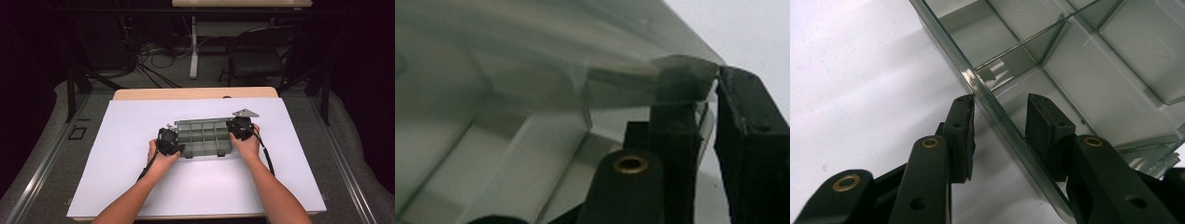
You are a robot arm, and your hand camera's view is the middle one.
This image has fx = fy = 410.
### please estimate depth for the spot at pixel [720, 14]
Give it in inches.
8.1

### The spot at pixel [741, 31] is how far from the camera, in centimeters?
19.6

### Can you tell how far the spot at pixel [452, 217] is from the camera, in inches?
6.4

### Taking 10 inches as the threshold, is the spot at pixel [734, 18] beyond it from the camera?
No

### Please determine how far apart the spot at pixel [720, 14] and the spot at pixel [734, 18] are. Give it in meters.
0.007

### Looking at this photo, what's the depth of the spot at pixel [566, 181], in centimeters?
15.9

